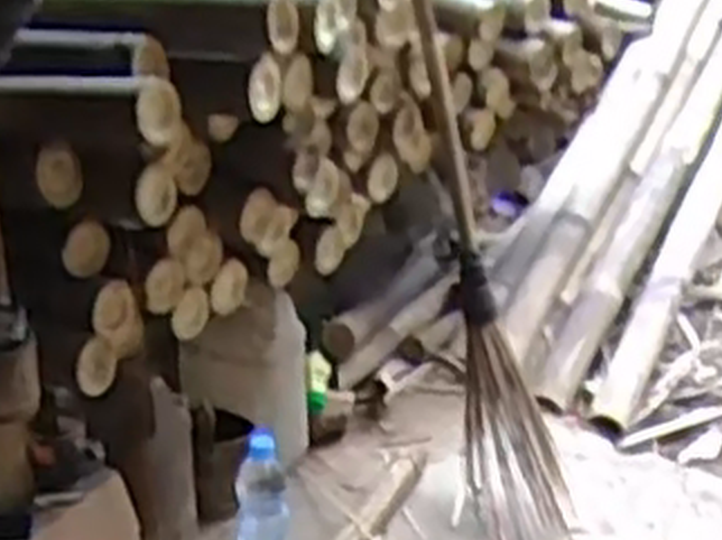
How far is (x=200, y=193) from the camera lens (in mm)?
1526

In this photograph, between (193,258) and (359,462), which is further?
(359,462)

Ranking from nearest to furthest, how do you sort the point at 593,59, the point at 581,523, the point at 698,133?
the point at 581,523, the point at 593,59, the point at 698,133

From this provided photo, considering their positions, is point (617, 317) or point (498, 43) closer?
point (498, 43)

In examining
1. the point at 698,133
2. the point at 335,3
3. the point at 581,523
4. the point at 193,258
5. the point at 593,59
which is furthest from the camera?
the point at 698,133

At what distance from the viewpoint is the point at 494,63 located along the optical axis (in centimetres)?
188.9

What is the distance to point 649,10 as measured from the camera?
2.326m

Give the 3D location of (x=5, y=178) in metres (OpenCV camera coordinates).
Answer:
(-0.380, -0.098, 1.405)

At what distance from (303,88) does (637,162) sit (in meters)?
1.013

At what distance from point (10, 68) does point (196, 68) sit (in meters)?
0.190

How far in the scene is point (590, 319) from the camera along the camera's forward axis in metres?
2.149

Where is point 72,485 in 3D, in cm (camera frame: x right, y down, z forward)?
(-33.1, 24.8, 151.3)

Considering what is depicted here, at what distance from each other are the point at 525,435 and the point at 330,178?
0.527m

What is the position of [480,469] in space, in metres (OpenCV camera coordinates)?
(0.169, 0.282, 1.849)

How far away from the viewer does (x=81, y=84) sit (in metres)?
1.310

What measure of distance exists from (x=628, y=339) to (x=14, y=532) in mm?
1078

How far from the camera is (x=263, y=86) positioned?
137.3 cm

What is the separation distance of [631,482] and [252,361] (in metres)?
0.581

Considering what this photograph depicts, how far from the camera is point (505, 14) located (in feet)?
6.078

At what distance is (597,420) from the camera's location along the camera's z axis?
6.795 ft

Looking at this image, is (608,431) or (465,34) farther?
(608,431)

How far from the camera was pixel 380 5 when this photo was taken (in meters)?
1.469

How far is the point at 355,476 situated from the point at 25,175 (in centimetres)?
72.3
